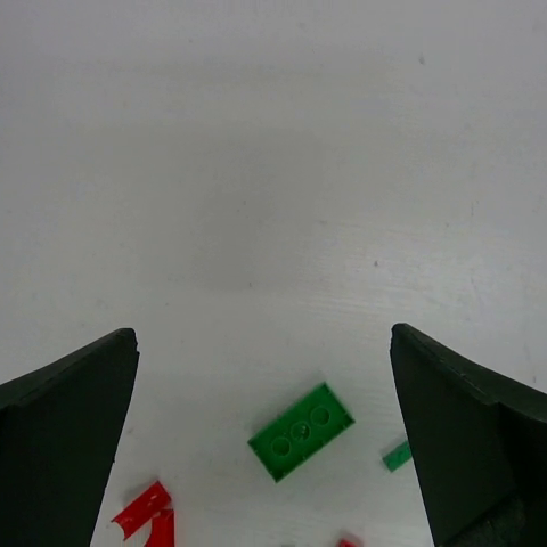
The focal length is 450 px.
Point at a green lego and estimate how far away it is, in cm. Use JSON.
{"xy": [316, 418], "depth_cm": 29.0}
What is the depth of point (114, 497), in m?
0.303
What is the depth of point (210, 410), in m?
0.304
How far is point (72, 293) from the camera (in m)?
0.326
